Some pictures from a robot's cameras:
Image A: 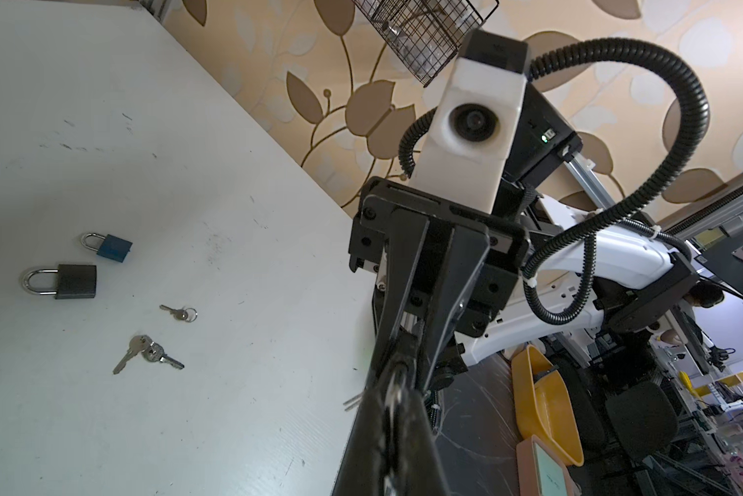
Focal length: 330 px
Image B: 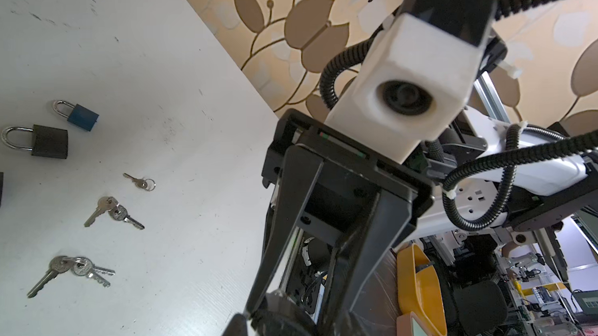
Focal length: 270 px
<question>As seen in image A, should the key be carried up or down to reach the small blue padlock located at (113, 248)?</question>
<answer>up</answer>
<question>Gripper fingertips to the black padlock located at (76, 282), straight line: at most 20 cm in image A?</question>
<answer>no</answer>
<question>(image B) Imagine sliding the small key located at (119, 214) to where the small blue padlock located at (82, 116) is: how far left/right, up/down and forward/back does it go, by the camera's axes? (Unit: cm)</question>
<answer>5 left, 11 up, 1 forward</answer>
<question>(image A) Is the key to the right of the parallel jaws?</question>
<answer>no</answer>
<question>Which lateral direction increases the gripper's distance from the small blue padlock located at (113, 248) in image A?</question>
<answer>right</answer>
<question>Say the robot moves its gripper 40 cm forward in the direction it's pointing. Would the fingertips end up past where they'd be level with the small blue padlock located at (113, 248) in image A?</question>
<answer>yes</answer>
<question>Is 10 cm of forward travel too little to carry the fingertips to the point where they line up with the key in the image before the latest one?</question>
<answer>yes</answer>
